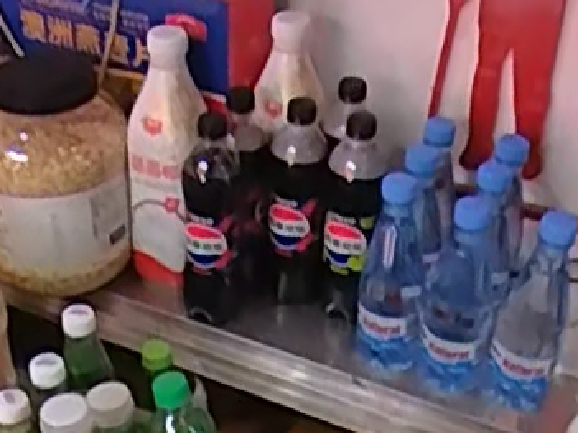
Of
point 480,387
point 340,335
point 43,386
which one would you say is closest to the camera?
point 43,386

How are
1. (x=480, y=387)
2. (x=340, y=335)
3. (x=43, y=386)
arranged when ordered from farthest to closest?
1. (x=340, y=335)
2. (x=480, y=387)
3. (x=43, y=386)

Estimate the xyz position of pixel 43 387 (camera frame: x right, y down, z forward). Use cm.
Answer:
(-21.6, 15.1, 87.1)

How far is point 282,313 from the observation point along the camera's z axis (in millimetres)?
1121

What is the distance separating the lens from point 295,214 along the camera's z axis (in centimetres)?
105.3

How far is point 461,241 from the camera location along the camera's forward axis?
37.21 inches

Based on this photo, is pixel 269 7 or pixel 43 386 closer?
pixel 43 386

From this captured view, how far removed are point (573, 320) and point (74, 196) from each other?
1.782 feet

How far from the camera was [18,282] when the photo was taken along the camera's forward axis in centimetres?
111.6

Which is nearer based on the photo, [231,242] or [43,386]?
[43,386]

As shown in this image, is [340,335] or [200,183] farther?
[340,335]

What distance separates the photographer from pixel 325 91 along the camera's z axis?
3.531 ft

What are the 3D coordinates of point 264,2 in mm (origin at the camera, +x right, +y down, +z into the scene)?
(-26, -225, 1046)

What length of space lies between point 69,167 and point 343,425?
41.5cm

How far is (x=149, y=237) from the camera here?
3.635 feet

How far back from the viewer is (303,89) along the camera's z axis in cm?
106.2

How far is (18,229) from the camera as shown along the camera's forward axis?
106.4 centimetres

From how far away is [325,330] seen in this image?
3.683ft

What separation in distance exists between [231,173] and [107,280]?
0.216m

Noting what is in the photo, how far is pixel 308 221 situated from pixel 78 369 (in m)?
0.291

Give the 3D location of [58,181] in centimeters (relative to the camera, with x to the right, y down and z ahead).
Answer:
(-24.1, -3.6, 103.3)

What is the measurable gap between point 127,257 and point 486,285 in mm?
407

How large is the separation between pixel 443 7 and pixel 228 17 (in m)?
0.231
